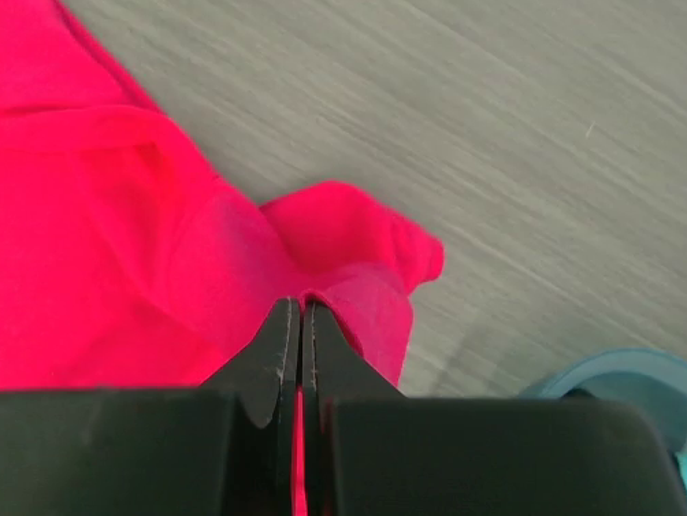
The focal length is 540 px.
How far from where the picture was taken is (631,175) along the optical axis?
416mm

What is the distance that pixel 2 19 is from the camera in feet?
1.021

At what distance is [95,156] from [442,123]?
23.5 cm

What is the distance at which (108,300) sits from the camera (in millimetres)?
322

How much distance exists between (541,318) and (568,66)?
0.191 metres

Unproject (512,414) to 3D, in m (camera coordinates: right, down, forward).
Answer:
(0.011, 0.010, 0.035)

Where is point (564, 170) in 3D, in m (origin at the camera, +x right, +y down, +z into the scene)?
(0.163, -0.065, 0.404)

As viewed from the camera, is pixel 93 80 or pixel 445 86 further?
pixel 445 86

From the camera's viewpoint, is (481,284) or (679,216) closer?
(481,284)

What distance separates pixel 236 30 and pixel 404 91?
0.123 meters

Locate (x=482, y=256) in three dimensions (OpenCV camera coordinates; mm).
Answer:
(98, -1, 385)

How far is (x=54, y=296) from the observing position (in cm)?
31.5

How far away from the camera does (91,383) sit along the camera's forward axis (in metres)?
0.316

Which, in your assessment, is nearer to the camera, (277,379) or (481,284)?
(277,379)

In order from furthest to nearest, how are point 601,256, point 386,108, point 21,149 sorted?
point 601,256 → point 386,108 → point 21,149

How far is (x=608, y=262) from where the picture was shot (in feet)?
1.336

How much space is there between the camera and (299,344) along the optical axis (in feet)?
0.357

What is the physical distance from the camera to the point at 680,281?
16.54 inches

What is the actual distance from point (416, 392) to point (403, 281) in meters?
0.080

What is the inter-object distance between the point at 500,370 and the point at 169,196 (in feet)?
0.830

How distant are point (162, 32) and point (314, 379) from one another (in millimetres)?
328

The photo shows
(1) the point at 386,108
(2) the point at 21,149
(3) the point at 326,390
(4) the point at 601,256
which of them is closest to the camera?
(3) the point at 326,390

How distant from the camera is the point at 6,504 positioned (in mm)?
30
